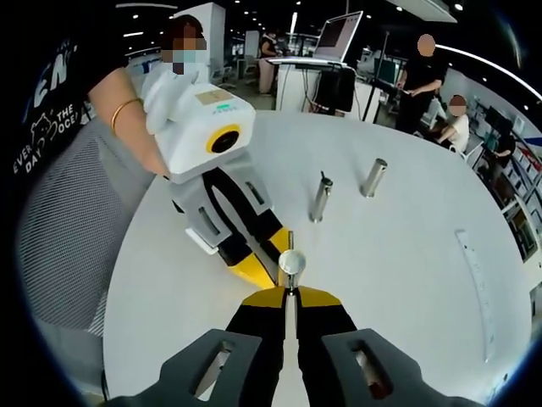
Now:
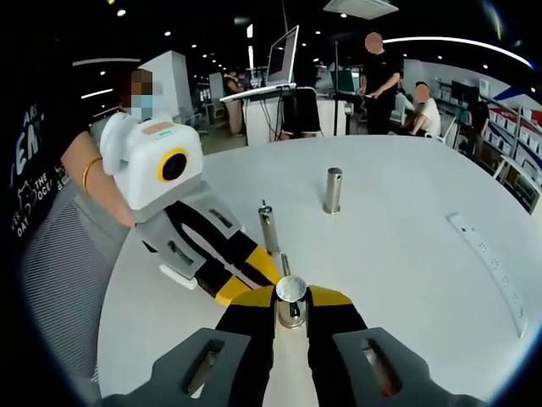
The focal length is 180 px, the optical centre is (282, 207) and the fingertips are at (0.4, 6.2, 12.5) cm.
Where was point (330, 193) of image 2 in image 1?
[371, 180]
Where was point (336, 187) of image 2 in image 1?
[378, 176]
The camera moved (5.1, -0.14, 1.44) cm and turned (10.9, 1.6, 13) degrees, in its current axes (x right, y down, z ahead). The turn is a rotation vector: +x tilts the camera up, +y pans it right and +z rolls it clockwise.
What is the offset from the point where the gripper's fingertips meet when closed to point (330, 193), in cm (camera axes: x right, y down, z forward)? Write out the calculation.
In image 1: (371, 180)
Lens distortion: too large to triangulate
Depth by eye ≈ 23.8 cm
Right of the camera ≈ 6.6 cm
Down from the camera ≈ -1.9 cm
Offset = (right, down, depth) − fingertips = (6.6, -1.9, 23.8) − (0.4, 6.2, 12.5) = (6.2, -8.1, 11.3) cm
Is that point where the fingertips would close? no
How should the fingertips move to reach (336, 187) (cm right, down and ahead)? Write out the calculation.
In image 1: (378, 176)
Lens distortion: too large to triangulate
Depth by eye ≈ 22.9 cm
Right of the camera ≈ 7.2 cm
Down from the camera ≈ -2.6 cm
Offset = (right, down, depth) − fingertips = (7.2, -2.6, 22.9) − (0.4, 6.2, 12.5) = (6.8, -8.8, 10.4) cm
Is that point where the fingertips would close? no
